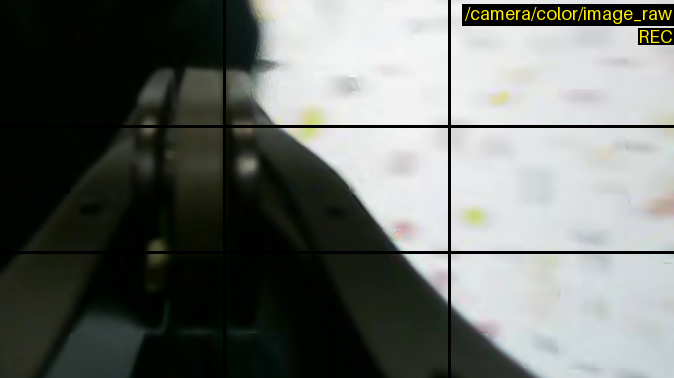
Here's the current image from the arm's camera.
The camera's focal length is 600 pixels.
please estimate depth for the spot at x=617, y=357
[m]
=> 0.265 metres
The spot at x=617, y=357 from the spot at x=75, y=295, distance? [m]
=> 0.248 metres
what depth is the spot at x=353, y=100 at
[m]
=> 0.233 metres
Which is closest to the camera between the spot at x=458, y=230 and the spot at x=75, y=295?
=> the spot at x=75, y=295
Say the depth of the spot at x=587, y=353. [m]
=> 0.261 metres
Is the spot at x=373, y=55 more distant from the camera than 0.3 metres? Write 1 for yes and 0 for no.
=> 0
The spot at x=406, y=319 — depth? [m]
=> 0.069 metres
